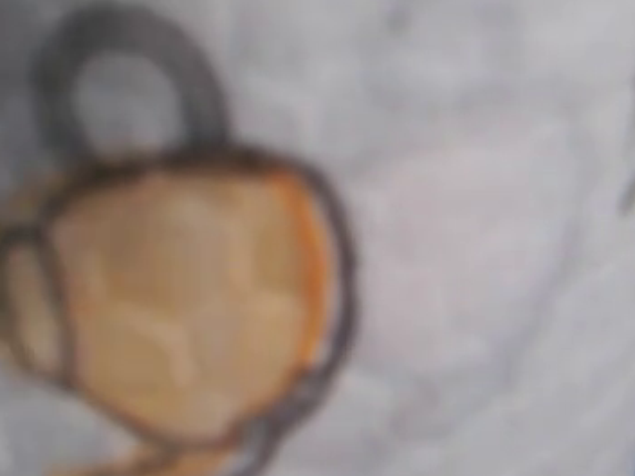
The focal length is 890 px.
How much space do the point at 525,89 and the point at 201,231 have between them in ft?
0.069

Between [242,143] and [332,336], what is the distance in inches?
0.54

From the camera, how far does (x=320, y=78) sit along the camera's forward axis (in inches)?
1.97

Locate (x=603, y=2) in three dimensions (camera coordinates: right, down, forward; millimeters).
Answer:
(17, -14, 55)

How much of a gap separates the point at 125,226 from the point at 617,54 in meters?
0.032

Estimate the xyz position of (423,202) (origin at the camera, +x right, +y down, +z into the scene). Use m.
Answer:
(0.006, -0.002, 0.054)

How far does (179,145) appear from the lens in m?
0.051

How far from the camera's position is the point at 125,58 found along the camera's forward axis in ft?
0.160

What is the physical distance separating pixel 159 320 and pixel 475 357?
21 mm

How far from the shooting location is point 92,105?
4.9 centimetres

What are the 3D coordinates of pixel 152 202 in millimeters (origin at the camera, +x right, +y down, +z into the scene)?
(-10, -2, 51)

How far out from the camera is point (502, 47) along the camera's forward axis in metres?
0.053

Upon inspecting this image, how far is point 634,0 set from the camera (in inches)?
2.22

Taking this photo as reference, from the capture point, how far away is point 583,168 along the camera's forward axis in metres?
0.059

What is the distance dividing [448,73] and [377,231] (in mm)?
10

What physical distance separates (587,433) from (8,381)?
4.1 centimetres

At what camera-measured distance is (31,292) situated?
0.174 feet

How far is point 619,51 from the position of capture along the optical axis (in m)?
0.057
